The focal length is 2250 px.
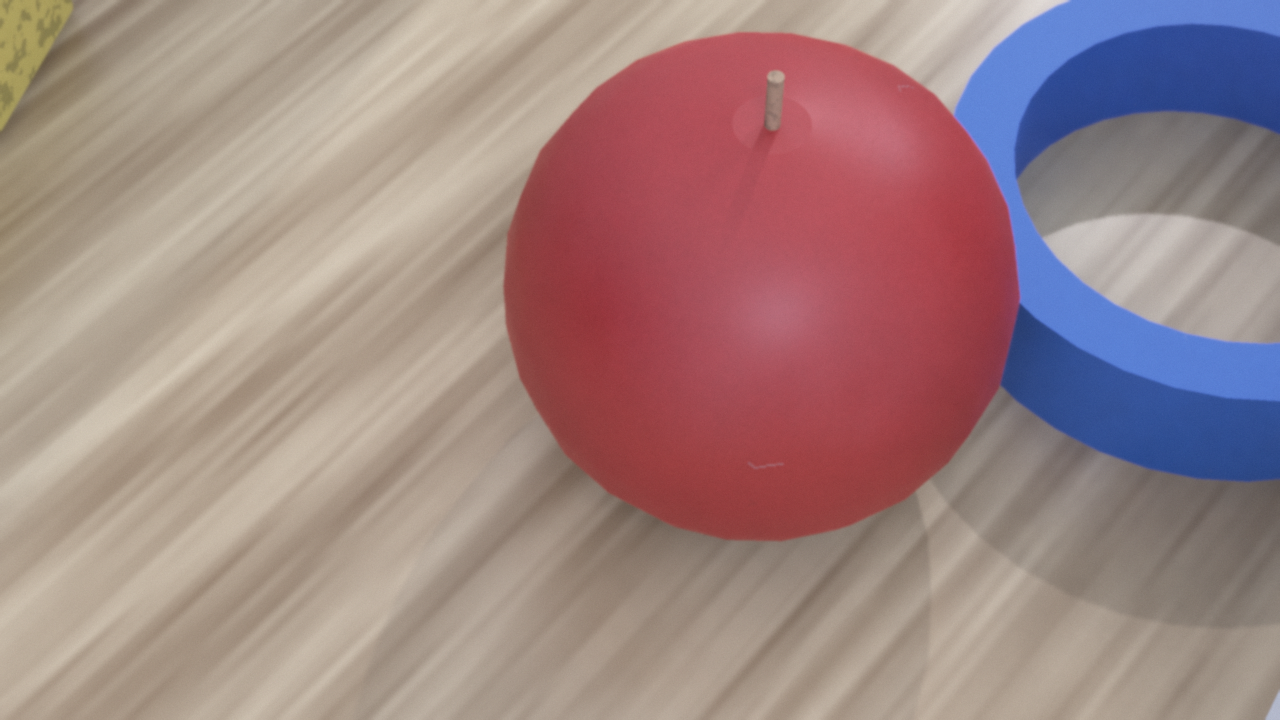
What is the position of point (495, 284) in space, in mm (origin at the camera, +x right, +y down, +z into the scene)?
(-27, -14, 417)

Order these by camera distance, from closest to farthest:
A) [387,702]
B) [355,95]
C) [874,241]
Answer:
[874,241] < [387,702] < [355,95]

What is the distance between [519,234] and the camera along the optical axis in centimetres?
35.3

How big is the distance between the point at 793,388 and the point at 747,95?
0.046m

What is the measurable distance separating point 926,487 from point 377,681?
0.100m

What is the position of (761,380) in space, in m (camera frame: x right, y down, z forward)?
(0.018, 0.003, 0.329)

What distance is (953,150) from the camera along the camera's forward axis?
1.135 feet

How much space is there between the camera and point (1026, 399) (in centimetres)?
39.9

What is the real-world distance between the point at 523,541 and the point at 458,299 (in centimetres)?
5.4

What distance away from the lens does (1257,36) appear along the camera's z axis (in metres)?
0.425

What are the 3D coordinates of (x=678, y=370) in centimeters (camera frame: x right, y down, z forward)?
(0.6, 0.2, 33.1)

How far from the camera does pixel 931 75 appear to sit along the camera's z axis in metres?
0.450

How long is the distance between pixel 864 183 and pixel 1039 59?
0.100m

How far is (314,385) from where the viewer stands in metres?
0.403

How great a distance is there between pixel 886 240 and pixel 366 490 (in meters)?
0.109

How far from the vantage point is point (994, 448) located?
39.5 centimetres

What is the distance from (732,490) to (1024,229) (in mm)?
86

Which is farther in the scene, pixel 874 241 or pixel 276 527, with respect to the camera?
pixel 276 527

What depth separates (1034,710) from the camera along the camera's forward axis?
364 millimetres

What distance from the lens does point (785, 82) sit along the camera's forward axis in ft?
1.126

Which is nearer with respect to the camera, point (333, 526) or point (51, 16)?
point (333, 526)

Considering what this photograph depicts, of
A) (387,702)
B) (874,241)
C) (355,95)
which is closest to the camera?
(874,241)

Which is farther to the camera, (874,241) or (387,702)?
(387,702)
